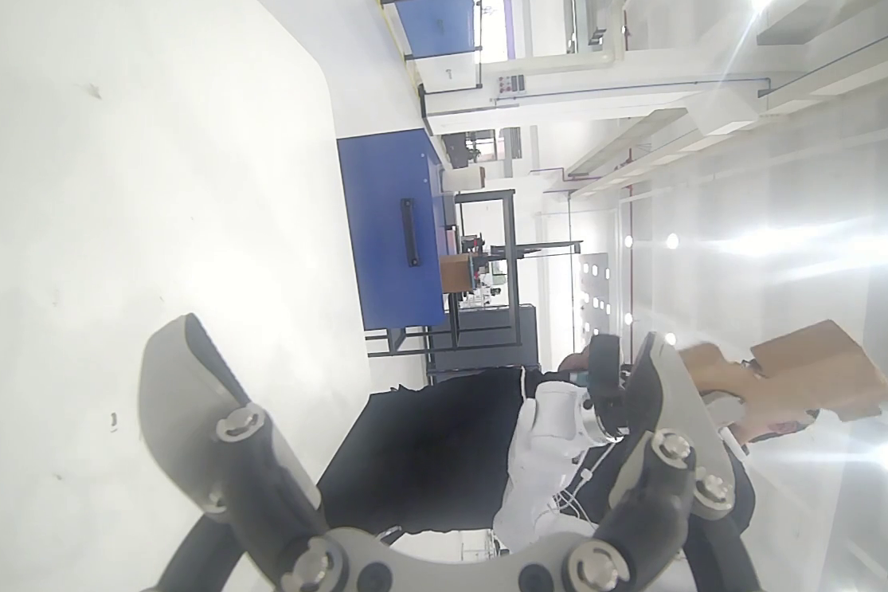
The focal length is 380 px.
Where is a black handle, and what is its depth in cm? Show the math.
Location: (406, 203)
Edge pixels: (407, 198), (413, 266)
Span in pixels = √((413 − 407)² + (266 − 198)²) = 68 px
True span ≈ 13.7 cm
Depth = focal length × true span ÷ span in pixels = 380 × 13.7 ÷ 68 = 76.6 cm
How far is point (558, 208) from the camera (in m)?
7.113
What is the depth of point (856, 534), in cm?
354.8
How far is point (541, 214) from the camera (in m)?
7.113
